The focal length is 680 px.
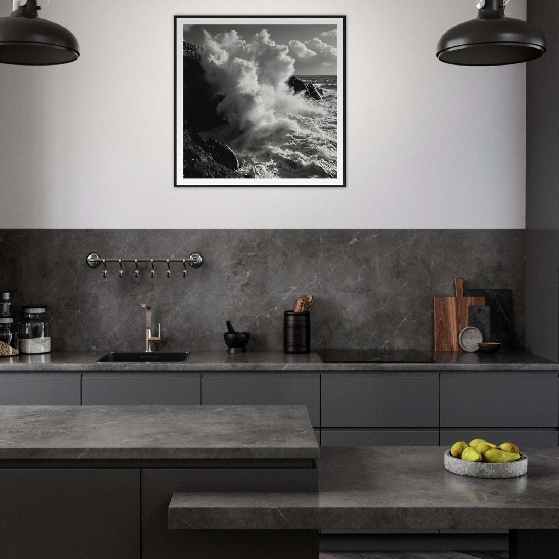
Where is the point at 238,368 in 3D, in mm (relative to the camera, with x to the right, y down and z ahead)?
(-233, 505, 3844)

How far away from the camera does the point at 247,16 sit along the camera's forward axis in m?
4.42

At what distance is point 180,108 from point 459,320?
230 cm

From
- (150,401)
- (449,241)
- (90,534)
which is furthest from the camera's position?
(449,241)

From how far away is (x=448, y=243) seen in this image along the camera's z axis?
178 inches

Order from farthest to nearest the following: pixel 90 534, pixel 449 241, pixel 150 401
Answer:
pixel 449 241 → pixel 150 401 → pixel 90 534

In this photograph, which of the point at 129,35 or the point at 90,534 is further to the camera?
the point at 129,35

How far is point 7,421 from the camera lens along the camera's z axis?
7.68 ft

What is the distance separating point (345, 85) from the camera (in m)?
4.46

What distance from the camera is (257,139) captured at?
4445 mm

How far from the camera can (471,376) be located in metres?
3.86

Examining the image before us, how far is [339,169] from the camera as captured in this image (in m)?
4.46

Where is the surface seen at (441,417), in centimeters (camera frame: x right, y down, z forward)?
(91, 78, 386)

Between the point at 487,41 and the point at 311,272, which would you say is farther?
the point at 311,272

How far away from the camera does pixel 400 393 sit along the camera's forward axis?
3850 millimetres

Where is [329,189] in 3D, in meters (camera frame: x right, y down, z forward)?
(0.33, -0.60, 4.48)

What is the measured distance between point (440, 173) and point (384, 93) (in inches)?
25.5

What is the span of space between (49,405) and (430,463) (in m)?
1.60

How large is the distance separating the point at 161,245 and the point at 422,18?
7.48ft

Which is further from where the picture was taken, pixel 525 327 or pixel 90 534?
pixel 525 327

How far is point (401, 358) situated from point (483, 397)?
0.51 meters

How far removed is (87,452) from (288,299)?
8.48 feet

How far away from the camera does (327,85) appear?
14.6ft
